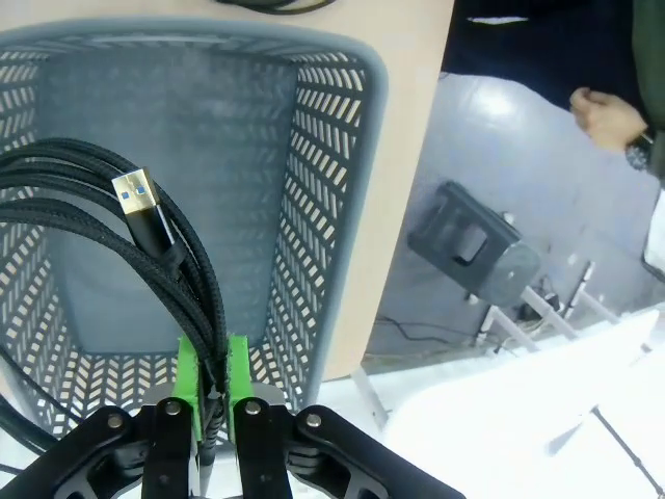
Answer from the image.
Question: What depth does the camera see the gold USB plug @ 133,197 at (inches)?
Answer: 3.9

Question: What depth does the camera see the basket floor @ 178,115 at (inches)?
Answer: 9.8

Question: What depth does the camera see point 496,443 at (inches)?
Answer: 33.3

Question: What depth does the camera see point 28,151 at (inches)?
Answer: 3.6

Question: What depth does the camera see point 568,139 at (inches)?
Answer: 61.2

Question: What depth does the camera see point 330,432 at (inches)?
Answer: 3.6

